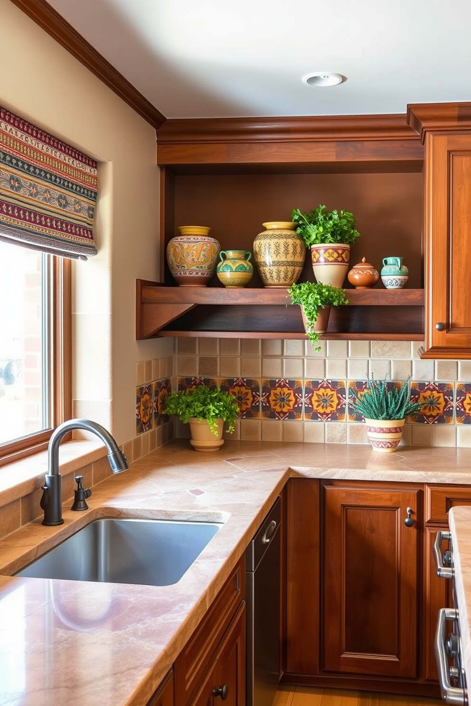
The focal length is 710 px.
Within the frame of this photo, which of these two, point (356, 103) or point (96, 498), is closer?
point (96, 498)

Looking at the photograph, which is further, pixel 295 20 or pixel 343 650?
pixel 343 650

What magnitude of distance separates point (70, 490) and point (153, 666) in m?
1.11

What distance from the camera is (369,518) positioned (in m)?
2.70

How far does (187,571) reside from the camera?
1.61 metres

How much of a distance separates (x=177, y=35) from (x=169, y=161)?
0.93 meters

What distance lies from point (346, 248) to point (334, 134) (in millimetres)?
495

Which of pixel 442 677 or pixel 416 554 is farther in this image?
pixel 416 554

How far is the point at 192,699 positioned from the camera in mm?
1486

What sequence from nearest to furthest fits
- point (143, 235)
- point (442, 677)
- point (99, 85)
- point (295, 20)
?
point (442, 677), point (295, 20), point (99, 85), point (143, 235)

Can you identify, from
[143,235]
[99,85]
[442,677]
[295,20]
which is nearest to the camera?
[442,677]

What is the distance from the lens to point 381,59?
2295 mm

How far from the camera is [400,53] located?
225 centimetres

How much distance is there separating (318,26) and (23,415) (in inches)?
57.9

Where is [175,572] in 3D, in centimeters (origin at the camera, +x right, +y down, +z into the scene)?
(-17, 64, 205)

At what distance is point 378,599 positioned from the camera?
8.86 feet

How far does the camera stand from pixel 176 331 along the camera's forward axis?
119 inches

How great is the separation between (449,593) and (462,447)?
0.74m

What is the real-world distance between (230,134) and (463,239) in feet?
3.45

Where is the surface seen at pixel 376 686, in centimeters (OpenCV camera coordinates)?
(54, 127, 271)

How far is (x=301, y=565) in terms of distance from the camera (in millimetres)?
2729

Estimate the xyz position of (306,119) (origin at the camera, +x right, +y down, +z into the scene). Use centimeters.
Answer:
(29, -96, 293)

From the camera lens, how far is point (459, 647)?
4.76ft
